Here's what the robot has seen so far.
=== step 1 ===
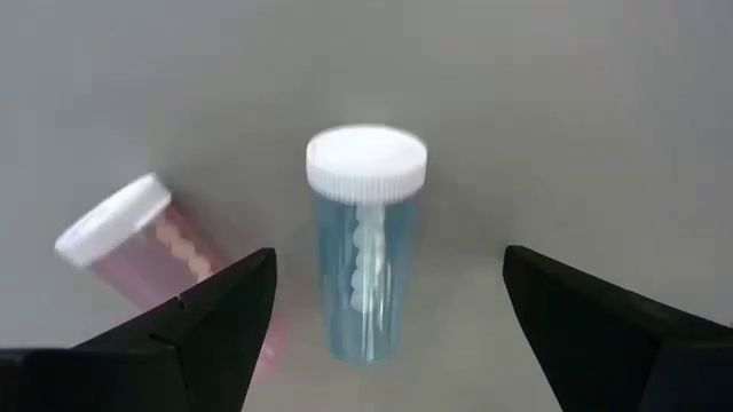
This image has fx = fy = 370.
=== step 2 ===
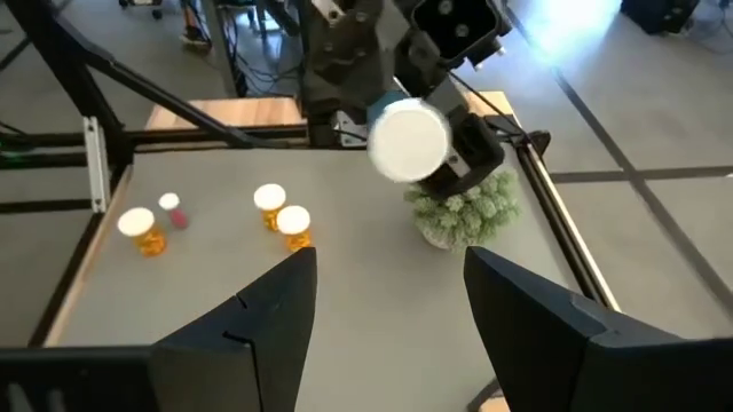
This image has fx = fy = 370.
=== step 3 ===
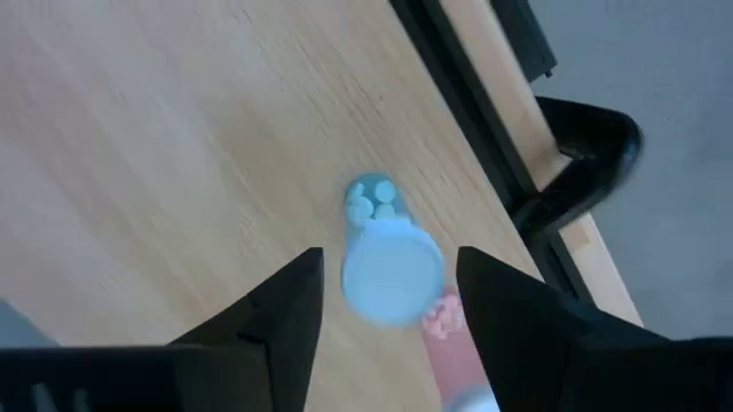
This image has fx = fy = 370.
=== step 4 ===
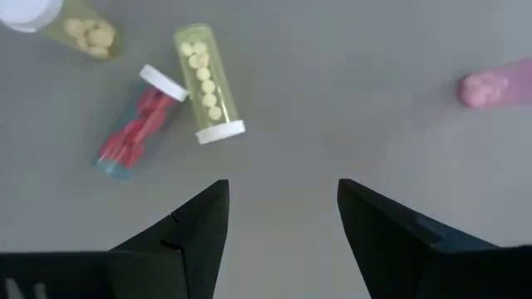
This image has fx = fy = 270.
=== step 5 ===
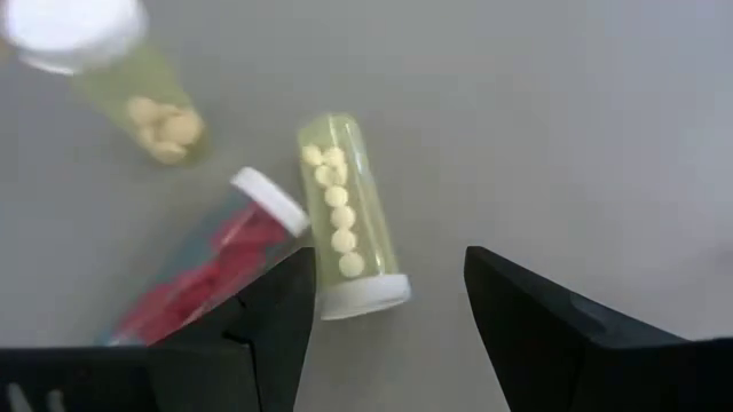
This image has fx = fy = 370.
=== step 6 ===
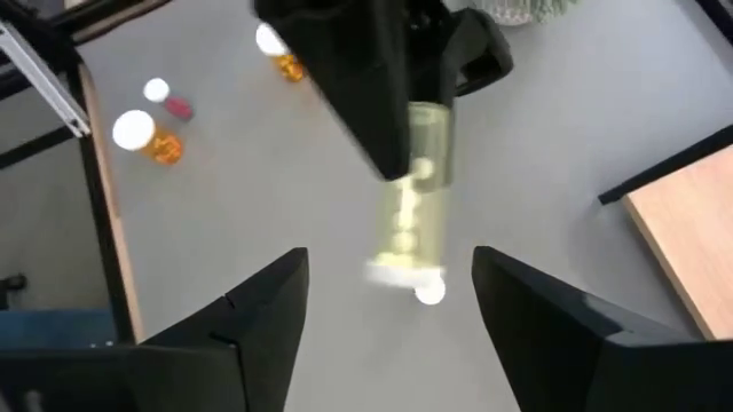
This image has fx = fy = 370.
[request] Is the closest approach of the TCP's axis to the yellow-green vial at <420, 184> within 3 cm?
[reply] Yes.
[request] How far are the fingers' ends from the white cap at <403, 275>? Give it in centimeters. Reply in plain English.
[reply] Approximately 1.2 cm.
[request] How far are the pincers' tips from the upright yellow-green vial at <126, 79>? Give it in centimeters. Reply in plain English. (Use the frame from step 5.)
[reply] approx 8.8 cm
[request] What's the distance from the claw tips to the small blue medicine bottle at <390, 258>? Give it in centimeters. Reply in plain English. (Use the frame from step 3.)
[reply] roughly 1.8 cm
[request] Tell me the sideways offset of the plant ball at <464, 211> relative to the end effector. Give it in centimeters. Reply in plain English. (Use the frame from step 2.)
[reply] About 11.8 cm right, I think.
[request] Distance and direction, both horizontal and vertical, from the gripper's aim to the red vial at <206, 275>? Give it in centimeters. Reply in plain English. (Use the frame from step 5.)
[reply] You'd go 5.6 cm left and 0.2 cm down.
